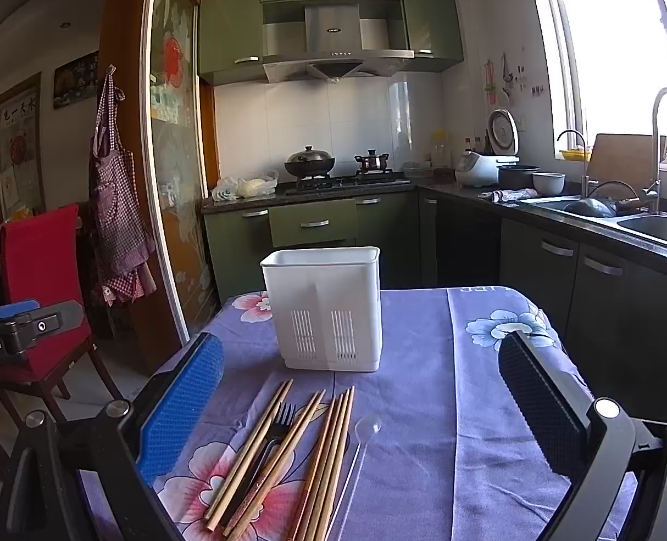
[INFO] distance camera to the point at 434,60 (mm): 1868
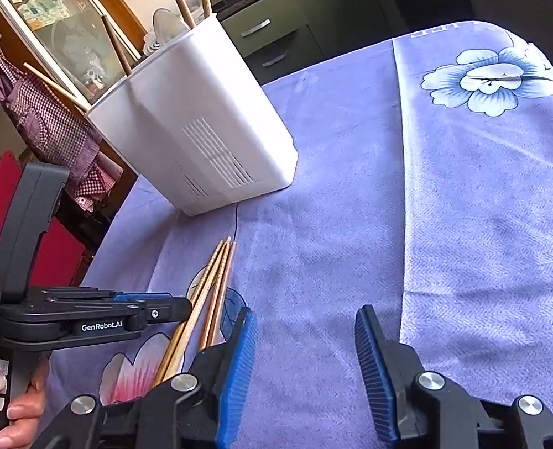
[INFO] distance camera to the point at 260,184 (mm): 299
